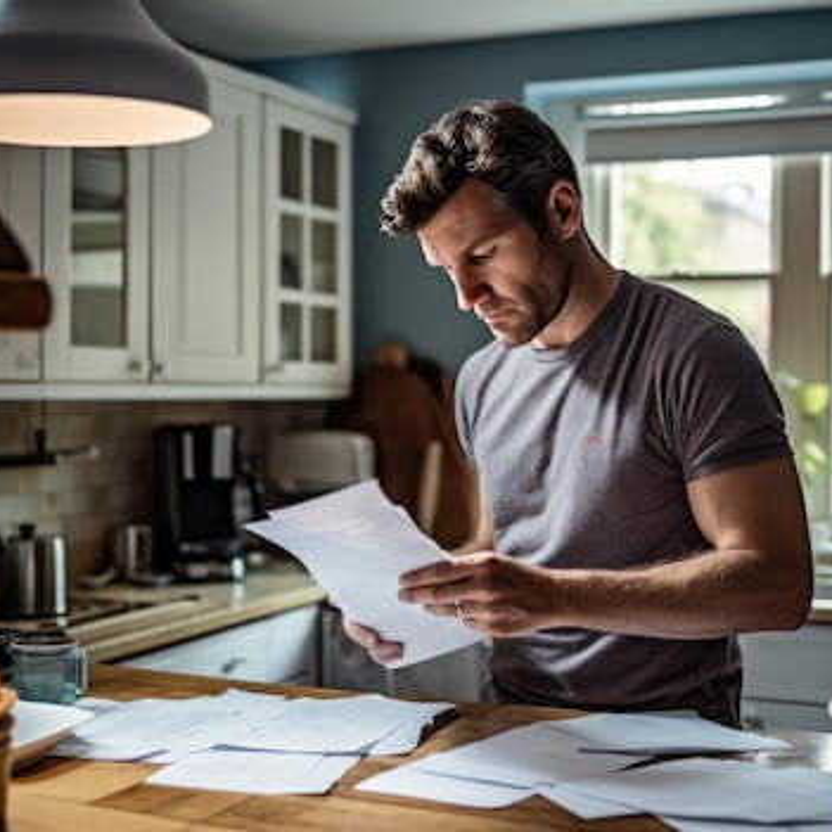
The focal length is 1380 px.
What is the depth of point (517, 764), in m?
1.579
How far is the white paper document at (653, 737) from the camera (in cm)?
171.2
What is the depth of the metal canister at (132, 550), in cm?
387.7
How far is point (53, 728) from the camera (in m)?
1.667
